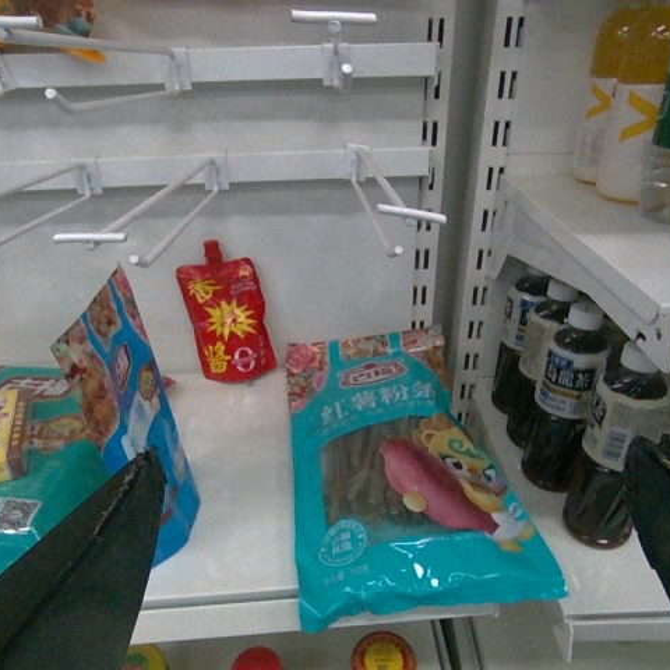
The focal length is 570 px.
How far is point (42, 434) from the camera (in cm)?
53.4
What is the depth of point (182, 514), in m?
0.487
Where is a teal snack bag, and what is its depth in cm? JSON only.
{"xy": [409, 519], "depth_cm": 45.6}
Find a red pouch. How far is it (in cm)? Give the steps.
Location: (224, 299)
Opposite edges: (207, 240), (246, 380)
Size in pixels = √((246 − 207)² + (380 − 240)²) = 145 px
Physical size ≈ 17.8 cm
Distance from the camera = focal length × physical size ÷ size in pixels = 570 × 17.8 ÷ 145 = 70.0 cm
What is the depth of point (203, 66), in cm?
52.9
